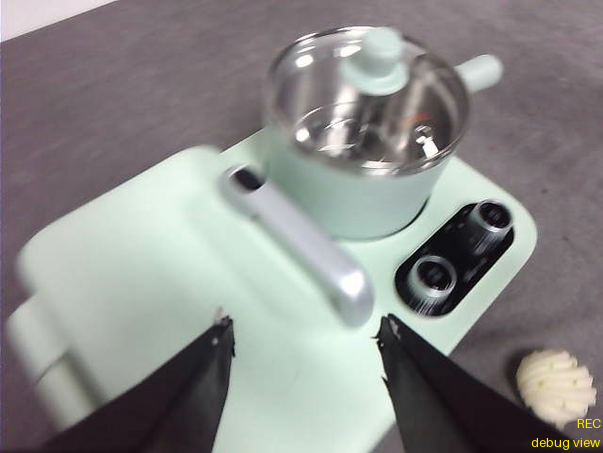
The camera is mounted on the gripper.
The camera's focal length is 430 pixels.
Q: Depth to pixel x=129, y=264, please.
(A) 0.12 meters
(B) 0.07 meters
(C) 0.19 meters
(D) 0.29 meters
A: D
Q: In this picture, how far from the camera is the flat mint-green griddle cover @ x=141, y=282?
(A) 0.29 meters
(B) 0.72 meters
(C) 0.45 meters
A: A
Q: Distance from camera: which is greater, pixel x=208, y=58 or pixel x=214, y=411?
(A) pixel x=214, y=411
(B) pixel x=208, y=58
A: B
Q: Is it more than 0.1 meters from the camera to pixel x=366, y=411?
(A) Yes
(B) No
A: A
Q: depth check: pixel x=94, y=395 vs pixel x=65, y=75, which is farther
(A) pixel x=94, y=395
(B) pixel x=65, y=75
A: B
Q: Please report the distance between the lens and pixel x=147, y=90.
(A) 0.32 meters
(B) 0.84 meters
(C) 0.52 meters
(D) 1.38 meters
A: C
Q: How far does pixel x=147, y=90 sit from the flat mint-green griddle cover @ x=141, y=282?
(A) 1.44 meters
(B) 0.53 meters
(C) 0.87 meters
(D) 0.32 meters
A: D
